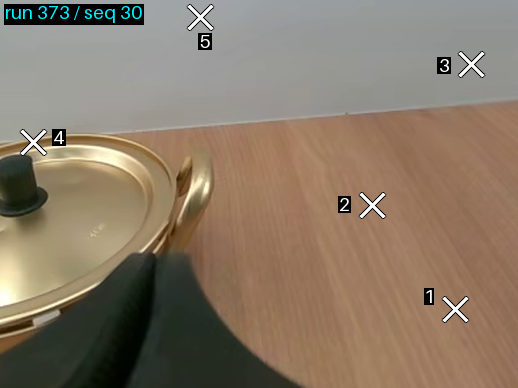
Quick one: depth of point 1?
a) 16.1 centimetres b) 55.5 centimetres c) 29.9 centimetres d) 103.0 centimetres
c)
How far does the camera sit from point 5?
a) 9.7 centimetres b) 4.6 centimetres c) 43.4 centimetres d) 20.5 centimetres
c)
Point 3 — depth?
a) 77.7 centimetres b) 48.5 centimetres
b)
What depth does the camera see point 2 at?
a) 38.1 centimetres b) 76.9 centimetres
a)
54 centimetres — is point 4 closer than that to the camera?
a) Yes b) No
a)
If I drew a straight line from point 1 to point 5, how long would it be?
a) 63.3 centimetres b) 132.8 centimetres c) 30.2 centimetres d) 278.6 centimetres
c)
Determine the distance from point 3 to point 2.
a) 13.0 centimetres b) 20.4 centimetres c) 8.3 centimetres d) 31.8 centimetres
b)
